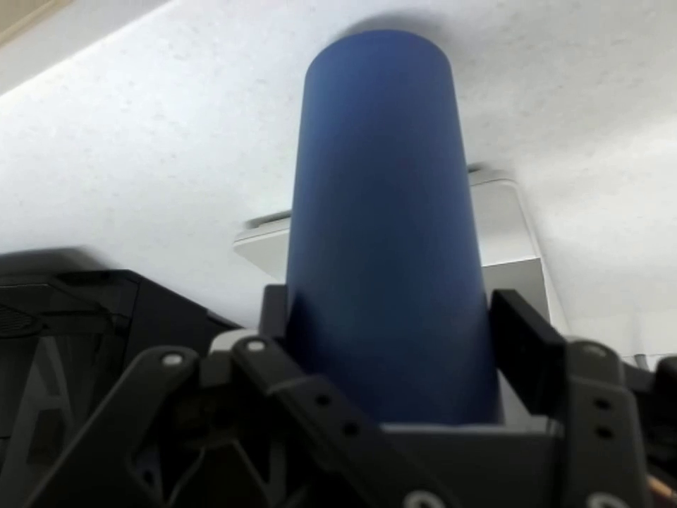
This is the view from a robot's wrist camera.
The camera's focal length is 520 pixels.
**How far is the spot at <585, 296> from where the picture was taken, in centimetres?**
Approx. 46.1 cm.

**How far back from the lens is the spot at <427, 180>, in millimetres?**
Approx. 167 mm.

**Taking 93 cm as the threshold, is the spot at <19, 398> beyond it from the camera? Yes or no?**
No.

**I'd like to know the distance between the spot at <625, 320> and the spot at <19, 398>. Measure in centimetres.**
Approx. 56.8 cm.

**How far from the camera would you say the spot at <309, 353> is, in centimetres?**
Approx. 14.6 cm.

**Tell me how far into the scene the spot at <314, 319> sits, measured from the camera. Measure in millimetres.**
Approx. 149 mm.

